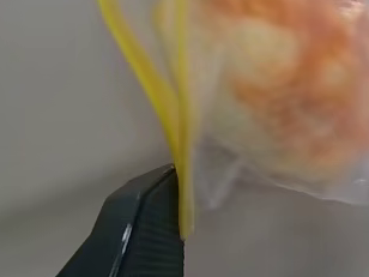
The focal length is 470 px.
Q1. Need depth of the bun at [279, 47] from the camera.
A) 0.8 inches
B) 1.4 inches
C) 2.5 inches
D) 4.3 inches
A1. D) 4.3 inches

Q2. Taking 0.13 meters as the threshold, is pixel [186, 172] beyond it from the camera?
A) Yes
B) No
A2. B) No

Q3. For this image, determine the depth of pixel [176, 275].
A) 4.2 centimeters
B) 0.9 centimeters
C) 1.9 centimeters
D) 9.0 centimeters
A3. D) 9.0 centimeters

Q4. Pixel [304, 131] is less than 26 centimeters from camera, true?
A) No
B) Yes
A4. B) Yes

